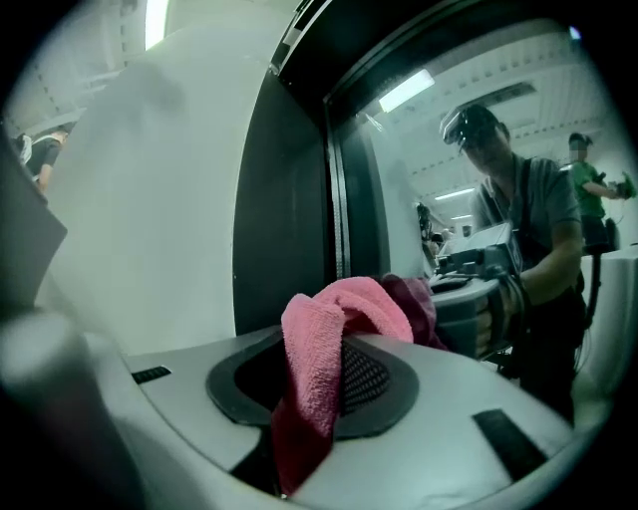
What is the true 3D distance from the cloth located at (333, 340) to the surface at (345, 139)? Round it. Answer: 25 cm
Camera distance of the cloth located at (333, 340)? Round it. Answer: 7 cm
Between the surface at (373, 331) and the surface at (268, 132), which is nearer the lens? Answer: the surface at (373, 331)
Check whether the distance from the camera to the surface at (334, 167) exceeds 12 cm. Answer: yes
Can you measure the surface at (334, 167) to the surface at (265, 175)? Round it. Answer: 9 cm
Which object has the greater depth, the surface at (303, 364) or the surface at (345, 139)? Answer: the surface at (345, 139)
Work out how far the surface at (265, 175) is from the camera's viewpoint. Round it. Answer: 13 cm
